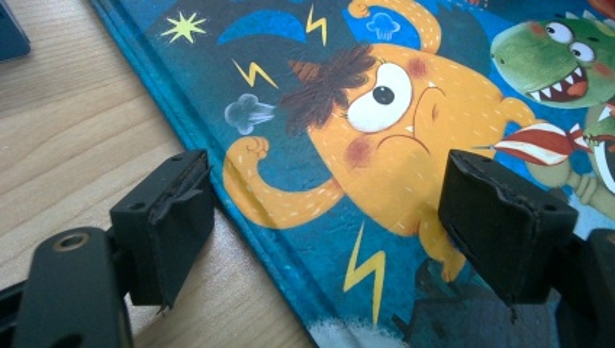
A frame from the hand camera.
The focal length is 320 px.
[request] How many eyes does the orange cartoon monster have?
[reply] The orange monster has one eye.
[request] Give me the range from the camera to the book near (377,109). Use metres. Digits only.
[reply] 0.117
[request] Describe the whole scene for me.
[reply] A blue book with cartoon monsters on its cover lies on a light wooden surface. Two black gripper fingers reach in from the left and right, over the cover and the table. A bit of a dark object shows in the top left corner.
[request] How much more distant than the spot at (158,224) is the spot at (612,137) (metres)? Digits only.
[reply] 0.069
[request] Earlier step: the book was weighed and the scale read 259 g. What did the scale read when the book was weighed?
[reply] 259 g
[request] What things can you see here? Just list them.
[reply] An illustrated book, a wooden surface, black gripper fingers, and part of a dark object in the corner.
